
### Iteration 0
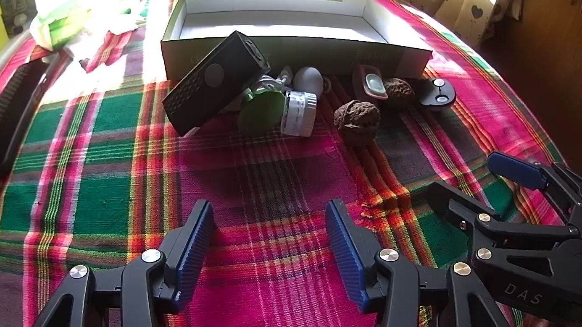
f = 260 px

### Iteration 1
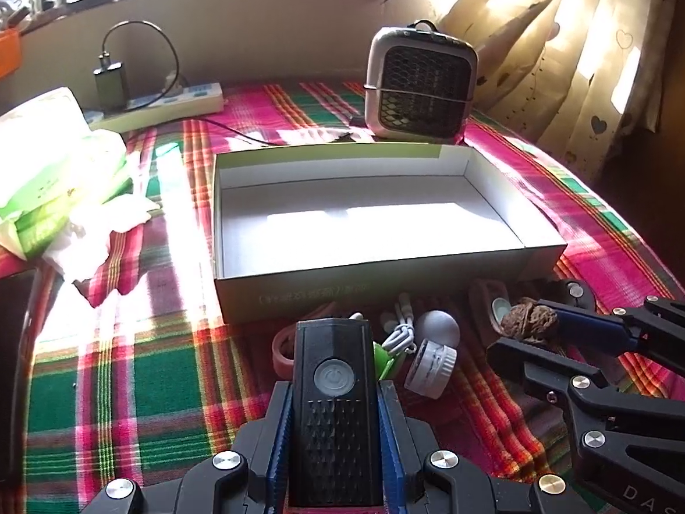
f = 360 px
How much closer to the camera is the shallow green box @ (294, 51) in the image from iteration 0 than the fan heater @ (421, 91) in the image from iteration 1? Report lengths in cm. 13.2
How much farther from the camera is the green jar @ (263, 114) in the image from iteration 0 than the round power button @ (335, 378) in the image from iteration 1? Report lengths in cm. 3.5
